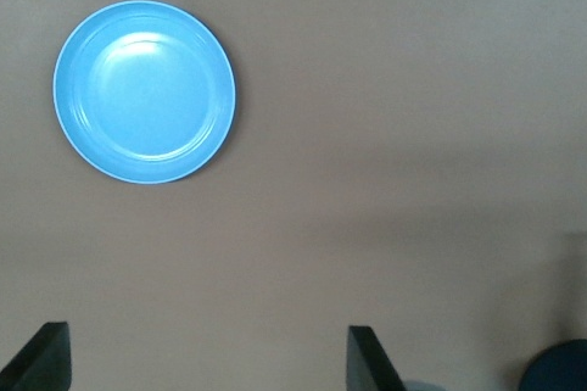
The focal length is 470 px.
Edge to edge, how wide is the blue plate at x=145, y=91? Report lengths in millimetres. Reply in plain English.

The blue plate at x=145, y=91 measures 200 millimetres across.

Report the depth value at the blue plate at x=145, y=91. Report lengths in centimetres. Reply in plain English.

The blue plate at x=145, y=91 has a depth from the camera of 53.0 centimetres.

